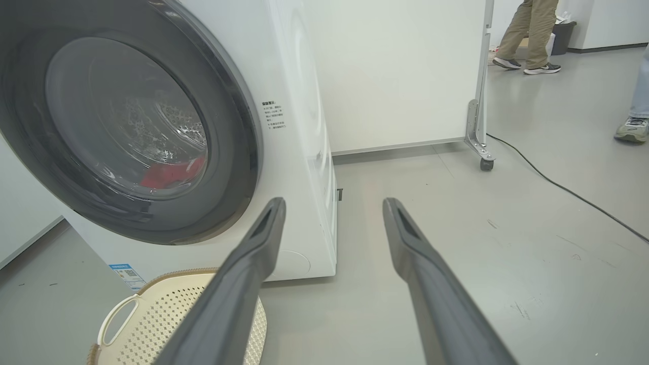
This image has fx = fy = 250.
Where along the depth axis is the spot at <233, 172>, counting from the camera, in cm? 36.8
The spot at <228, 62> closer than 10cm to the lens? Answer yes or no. No.
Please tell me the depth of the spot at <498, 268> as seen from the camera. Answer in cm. 49.7
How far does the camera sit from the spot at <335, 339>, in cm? 43.8
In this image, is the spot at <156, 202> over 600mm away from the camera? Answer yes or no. No.
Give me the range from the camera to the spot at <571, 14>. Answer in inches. 73.5
